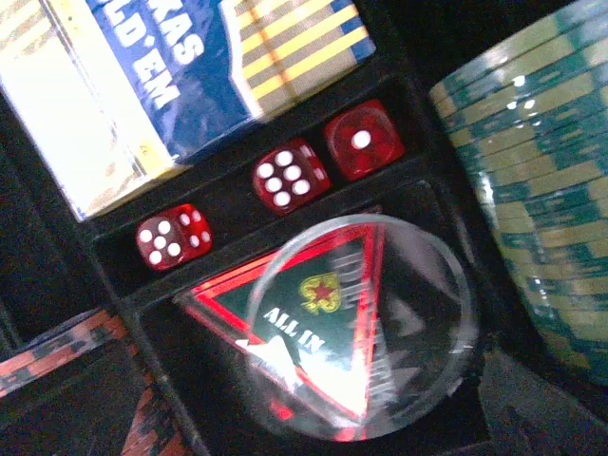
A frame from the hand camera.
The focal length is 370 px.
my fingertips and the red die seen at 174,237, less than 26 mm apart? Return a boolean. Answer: False
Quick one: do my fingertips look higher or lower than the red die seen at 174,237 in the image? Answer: Lower
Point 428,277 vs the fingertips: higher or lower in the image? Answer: Higher
